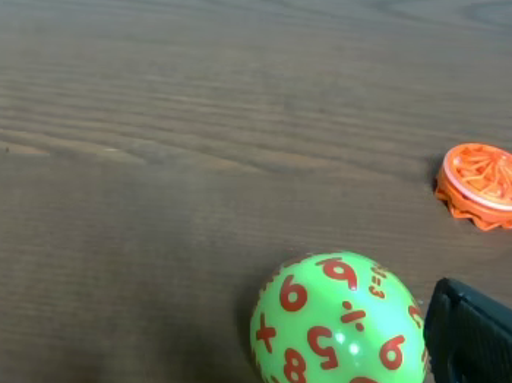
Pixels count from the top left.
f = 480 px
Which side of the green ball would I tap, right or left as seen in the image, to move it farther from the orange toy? Right
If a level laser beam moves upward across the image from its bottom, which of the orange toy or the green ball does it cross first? The green ball
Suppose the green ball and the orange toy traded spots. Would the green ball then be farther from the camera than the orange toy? Yes
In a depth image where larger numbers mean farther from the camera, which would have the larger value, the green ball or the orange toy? The orange toy
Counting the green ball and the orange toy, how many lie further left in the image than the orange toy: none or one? One
